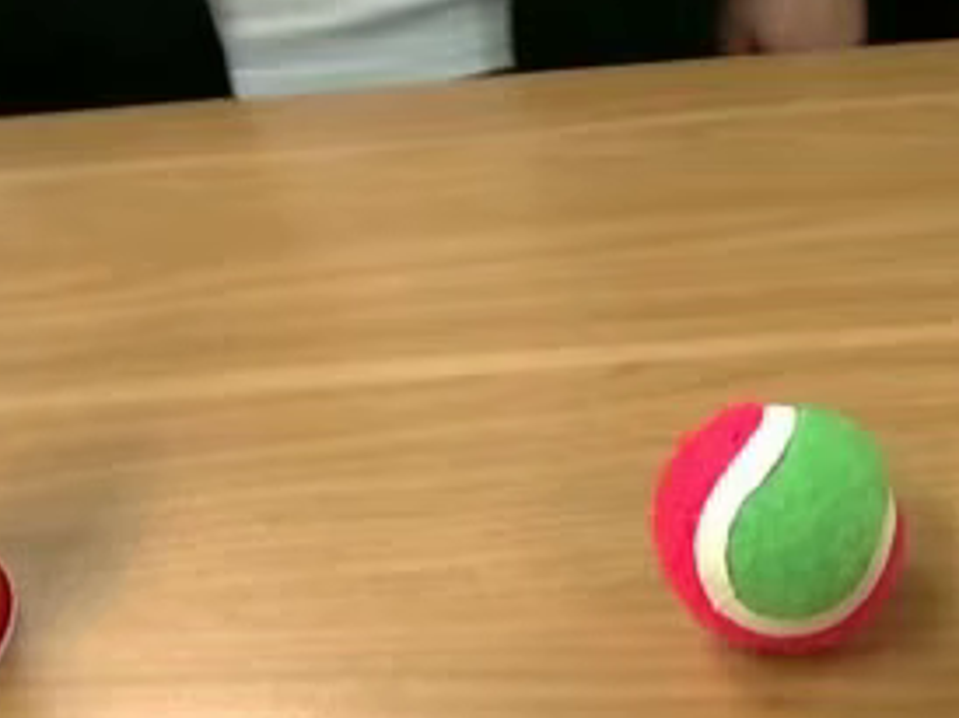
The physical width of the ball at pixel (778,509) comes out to 0.06m.
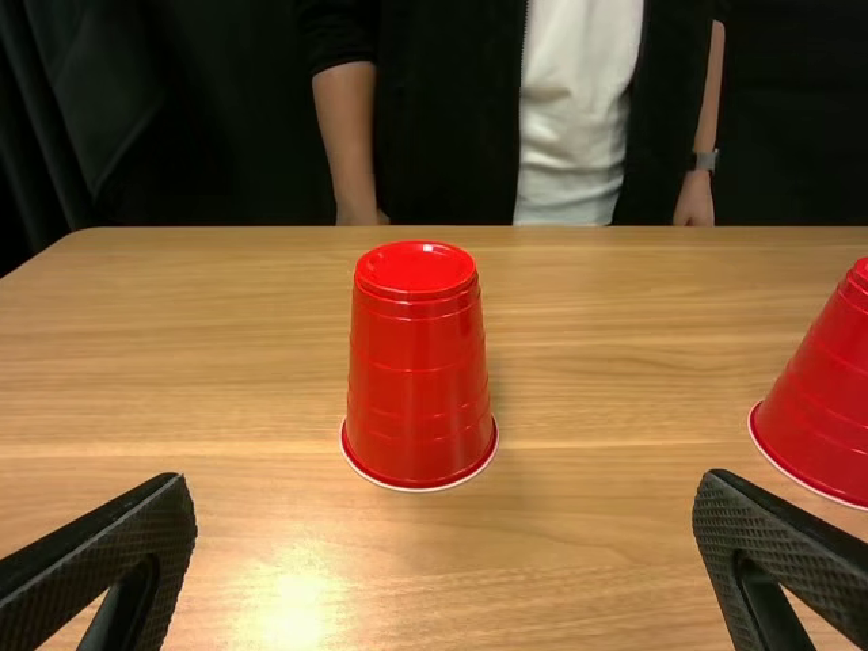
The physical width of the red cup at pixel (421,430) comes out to 0.07m.
